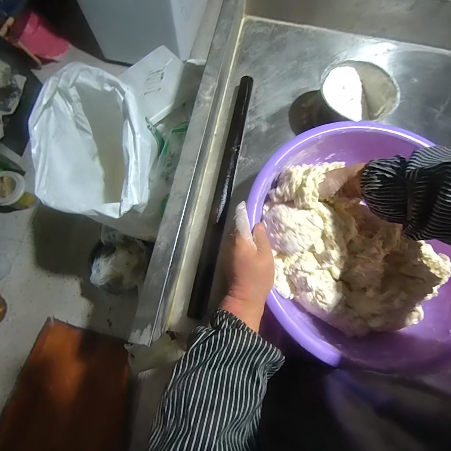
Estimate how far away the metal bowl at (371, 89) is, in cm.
49.5
